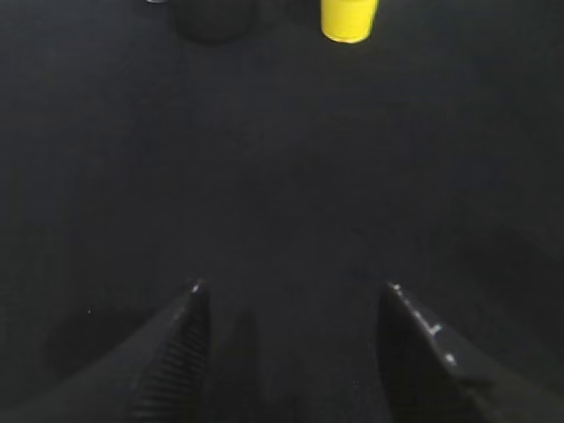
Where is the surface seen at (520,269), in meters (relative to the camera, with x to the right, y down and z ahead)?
(0.160, 0.048, 0.293)

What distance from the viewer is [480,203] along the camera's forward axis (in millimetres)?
322

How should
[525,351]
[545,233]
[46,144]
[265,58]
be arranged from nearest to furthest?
1. [525,351]
2. [545,233]
3. [46,144]
4. [265,58]

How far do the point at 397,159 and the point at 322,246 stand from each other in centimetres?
9.9

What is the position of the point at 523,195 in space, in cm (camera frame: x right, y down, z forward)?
(17.9, -0.1, 32.5)

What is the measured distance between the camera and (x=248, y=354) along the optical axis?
0.868 feet

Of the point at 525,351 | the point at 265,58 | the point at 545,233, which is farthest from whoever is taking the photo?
the point at 265,58

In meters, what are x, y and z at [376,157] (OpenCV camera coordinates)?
(0.076, -0.032, 0.347)

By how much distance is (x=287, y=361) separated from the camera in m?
0.262

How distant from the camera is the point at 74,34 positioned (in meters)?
0.437

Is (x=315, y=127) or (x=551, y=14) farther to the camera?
(x=551, y=14)

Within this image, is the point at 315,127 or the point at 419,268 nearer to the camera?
the point at 419,268

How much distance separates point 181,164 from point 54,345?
6.00 inches

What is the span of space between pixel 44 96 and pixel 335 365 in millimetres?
334

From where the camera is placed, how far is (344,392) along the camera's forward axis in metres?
0.252

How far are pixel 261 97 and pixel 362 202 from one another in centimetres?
13.6

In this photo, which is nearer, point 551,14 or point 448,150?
point 448,150

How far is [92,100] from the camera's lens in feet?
1.267

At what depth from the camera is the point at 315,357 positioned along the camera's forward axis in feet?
0.864

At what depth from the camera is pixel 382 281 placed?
28.9 cm

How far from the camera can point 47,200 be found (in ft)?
1.077

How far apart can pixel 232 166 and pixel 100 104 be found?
13.8 centimetres

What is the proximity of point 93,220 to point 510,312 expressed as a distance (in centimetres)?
29.0
